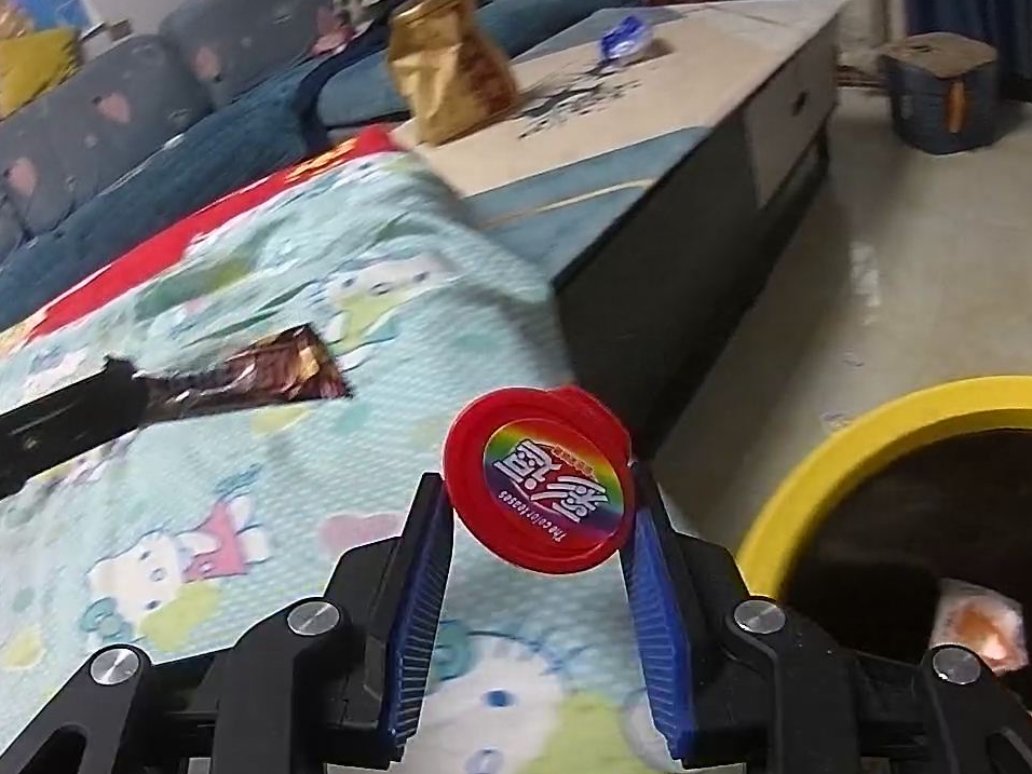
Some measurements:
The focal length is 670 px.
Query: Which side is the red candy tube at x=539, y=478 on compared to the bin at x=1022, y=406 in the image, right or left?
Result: left
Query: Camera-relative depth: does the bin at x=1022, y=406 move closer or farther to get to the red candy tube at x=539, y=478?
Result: closer
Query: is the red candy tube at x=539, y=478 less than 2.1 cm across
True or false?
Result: False.
